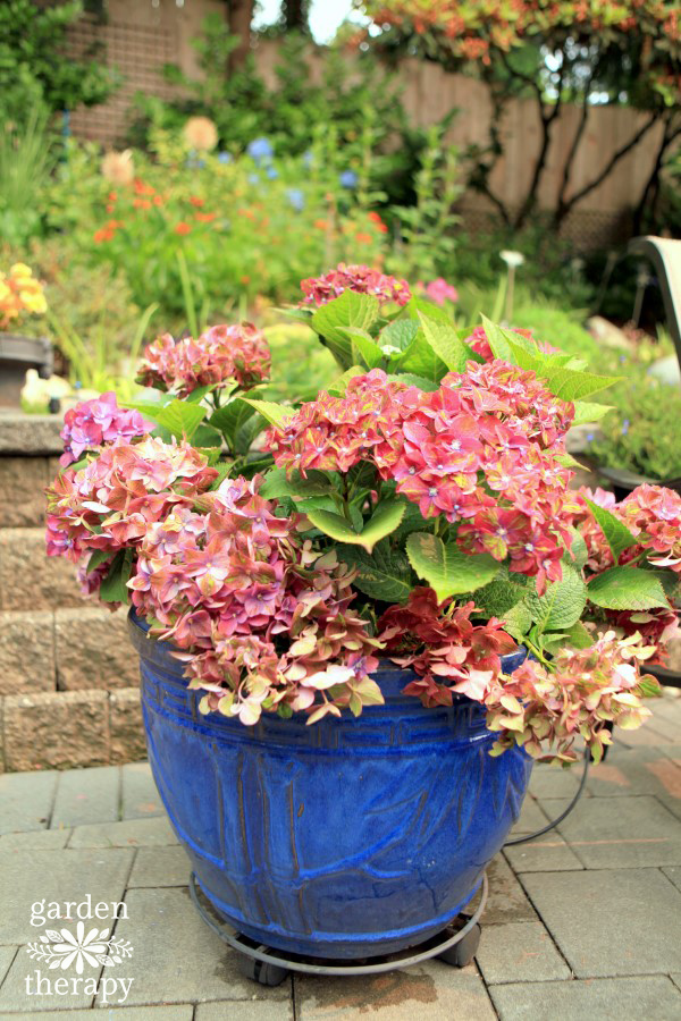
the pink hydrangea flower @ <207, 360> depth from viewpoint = 5.0 ft
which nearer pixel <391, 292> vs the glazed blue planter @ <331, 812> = the glazed blue planter @ <331, 812>
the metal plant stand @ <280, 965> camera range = 4.7 ft
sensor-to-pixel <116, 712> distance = 6.5 ft
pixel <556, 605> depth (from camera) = 4.5 ft
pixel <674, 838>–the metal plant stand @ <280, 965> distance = 2.0 ft
